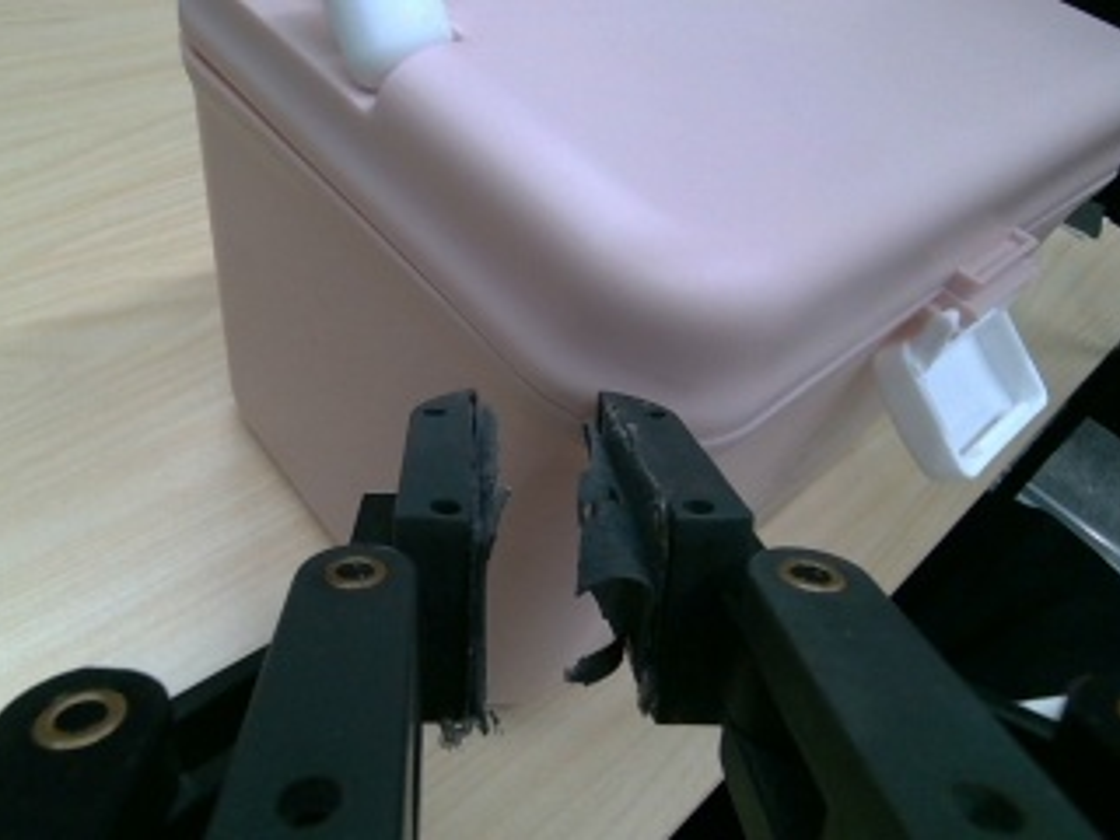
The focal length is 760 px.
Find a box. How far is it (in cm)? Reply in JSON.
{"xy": [705, 204], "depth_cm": 9.8}
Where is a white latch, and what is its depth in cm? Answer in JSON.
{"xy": [960, 376], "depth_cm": 17.7}
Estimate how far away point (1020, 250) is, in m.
0.16
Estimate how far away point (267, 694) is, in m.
0.06
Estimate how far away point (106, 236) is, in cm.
31.0
